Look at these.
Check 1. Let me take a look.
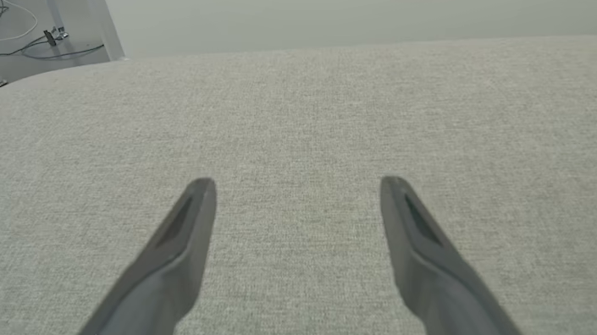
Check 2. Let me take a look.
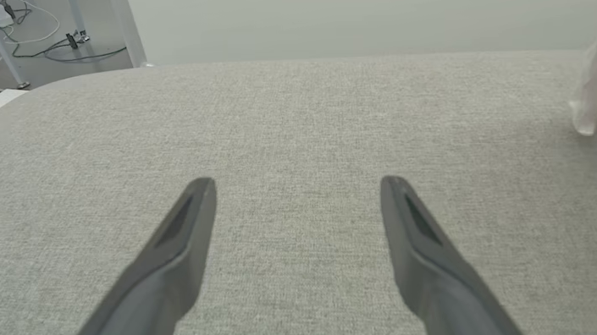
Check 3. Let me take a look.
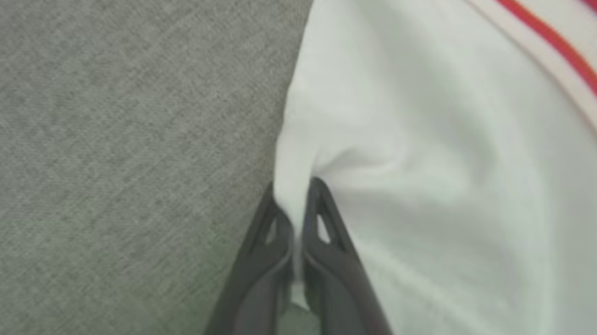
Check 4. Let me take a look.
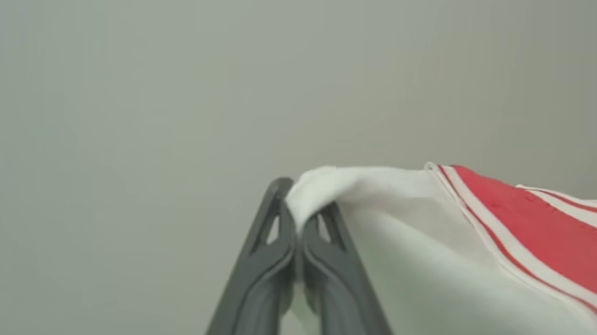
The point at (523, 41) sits 48.7 cm from the camera.
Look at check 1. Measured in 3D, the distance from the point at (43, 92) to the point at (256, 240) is 27.8 cm.
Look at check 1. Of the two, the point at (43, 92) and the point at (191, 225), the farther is the point at (43, 92).
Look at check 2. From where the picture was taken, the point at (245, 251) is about 20.3 cm away.
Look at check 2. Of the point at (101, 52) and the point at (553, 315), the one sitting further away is the point at (101, 52).
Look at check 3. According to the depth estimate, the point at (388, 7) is 10.7 cm from the camera.
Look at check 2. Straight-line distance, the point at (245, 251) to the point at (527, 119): 20.0 cm.
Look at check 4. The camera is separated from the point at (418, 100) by 47.9 cm.
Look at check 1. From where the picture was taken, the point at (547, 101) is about 27.1 cm away.
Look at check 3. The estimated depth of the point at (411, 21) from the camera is 10.5 cm.
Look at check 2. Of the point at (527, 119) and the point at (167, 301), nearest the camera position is the point at (167, 301).
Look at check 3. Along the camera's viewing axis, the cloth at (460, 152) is 10.5 cm out.
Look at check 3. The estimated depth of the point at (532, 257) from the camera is 10.4 cm.
